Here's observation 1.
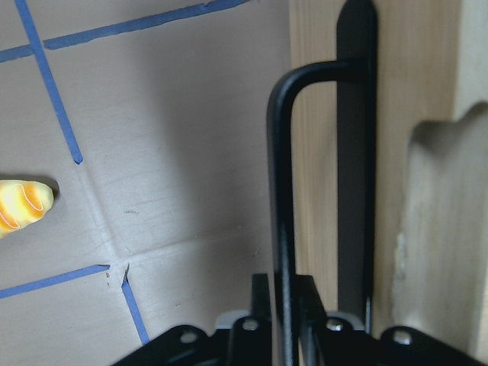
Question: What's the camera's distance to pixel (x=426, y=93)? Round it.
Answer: Roughly 11 centimeters

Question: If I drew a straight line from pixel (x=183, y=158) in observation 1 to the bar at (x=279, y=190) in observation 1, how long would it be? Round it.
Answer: Roughly 27 centimeters

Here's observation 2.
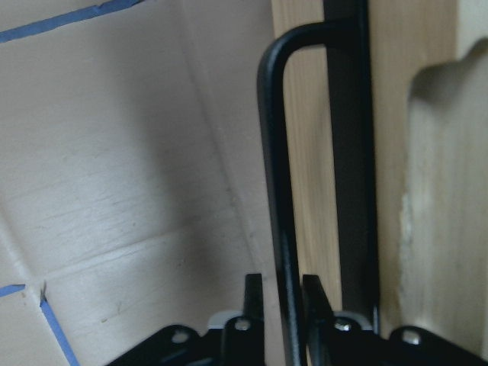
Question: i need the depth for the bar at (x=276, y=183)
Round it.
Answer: Roughly 13 centimeters

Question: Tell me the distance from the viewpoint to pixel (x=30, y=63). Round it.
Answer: Roughly 33 centimeters

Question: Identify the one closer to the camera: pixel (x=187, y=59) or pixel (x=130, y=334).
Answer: Pixel (x=187, y=59)

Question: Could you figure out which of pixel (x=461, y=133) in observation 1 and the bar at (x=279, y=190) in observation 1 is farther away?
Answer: The bar at (x=279, y=190) in observation 1

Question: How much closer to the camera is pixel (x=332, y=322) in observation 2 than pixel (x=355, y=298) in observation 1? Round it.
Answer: 5 centimeters

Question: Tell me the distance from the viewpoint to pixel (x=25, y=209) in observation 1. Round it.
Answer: Roughly 35 centimeters

